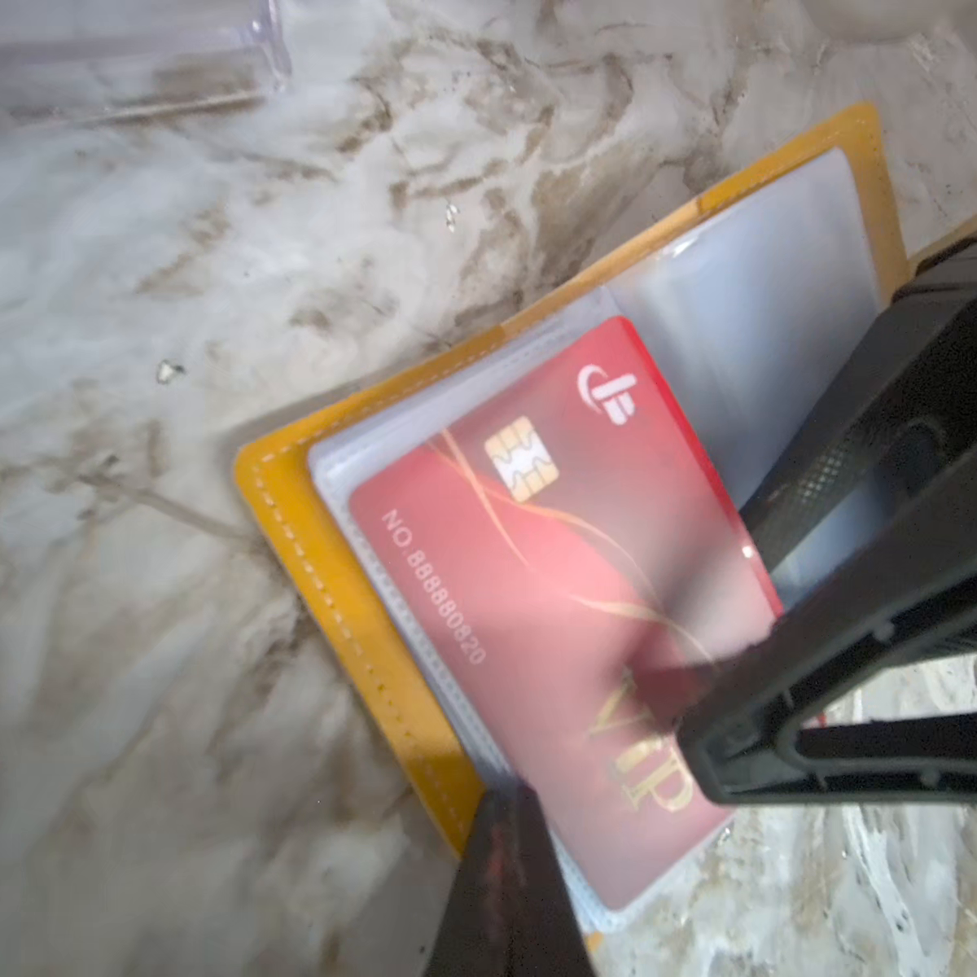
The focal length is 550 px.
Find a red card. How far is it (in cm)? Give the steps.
Position in the image: (556, 534)
Opposite edges: (473, 706), (744, 530)
Size in the image = √((744 − 473)² + (706 − 530)²) = 323 px
Real size ≈ 5.4 cm
Depth = focal length × real size / size in the image = 550 × 5.4 / 323 = 9.2 cm
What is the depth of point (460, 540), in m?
0.087
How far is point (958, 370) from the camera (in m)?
0.091
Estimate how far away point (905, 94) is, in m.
0.213
